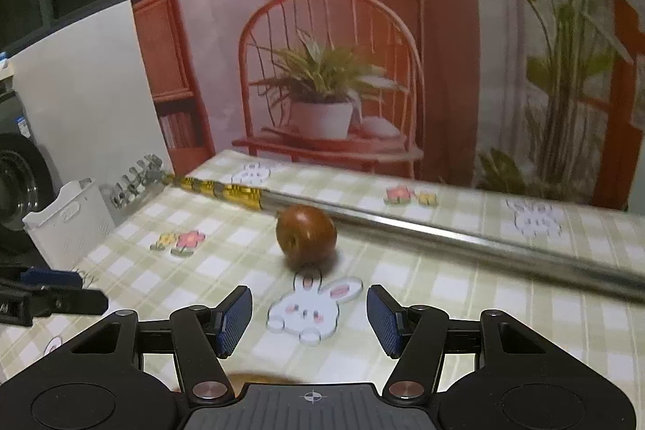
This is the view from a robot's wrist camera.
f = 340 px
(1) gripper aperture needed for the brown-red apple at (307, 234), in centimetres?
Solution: 7.0 centimetres
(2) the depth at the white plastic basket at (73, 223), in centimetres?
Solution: 114.5 centimetres
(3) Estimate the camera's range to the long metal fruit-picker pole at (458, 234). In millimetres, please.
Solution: 391 millimetres
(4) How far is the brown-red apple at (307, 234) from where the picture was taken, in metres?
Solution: 0.396 metres
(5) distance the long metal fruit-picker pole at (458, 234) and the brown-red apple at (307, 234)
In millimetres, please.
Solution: 189 millimetres
